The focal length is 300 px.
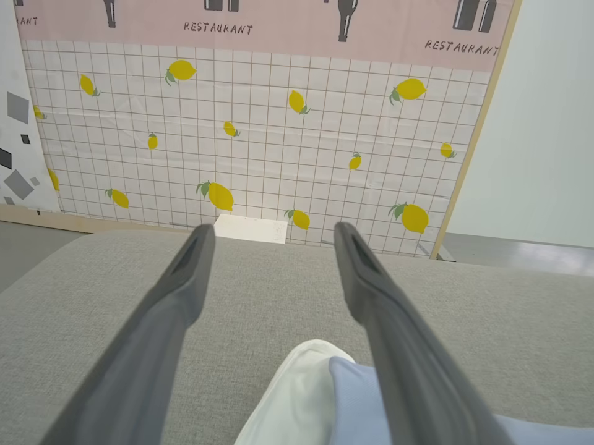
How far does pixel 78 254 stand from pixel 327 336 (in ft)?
1.096

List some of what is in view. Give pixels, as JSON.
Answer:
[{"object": "pink band", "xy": [301, 31]}]

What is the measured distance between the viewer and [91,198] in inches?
36.93

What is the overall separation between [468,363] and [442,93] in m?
0.702

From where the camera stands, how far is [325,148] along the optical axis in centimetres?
84.1

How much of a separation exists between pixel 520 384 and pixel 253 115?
0.746 metres

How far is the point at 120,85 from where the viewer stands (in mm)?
759

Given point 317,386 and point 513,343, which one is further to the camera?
point 513,343

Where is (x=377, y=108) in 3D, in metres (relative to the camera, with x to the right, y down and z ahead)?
(0.205, -0.296, 0.792)

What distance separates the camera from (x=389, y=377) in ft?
0.228

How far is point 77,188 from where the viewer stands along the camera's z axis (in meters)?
0.922

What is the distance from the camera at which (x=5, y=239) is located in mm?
938

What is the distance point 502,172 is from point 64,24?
4.441 feet

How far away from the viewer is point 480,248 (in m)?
1.169

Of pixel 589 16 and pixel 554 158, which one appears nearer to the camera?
pixel 589 16

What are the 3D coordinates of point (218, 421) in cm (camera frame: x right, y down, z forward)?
(-5.4, 13.9, 20.5)

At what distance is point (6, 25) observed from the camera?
0.664m

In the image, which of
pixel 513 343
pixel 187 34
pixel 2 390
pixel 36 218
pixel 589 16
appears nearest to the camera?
pixel 2 390
